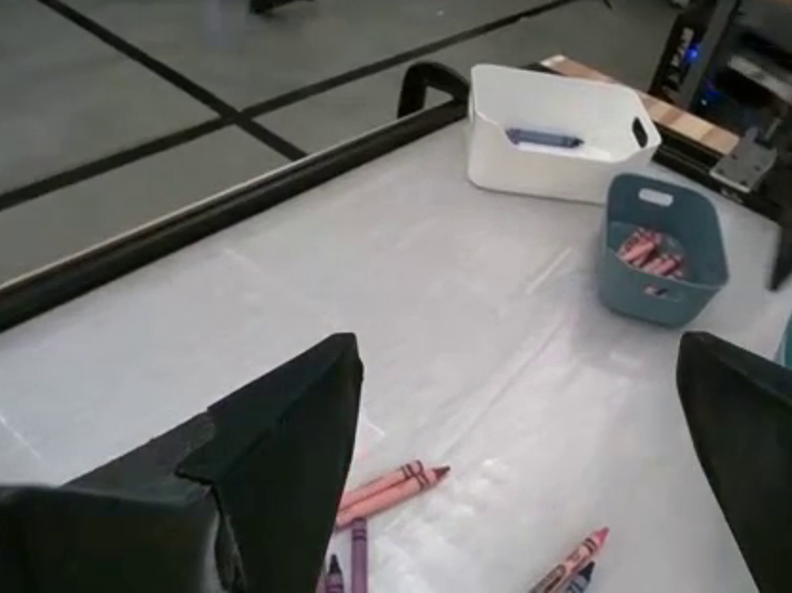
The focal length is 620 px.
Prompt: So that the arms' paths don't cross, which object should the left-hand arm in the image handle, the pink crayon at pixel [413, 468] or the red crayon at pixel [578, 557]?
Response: the pink crayon

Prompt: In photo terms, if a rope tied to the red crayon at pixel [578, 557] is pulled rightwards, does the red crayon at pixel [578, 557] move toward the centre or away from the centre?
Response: away from the centre

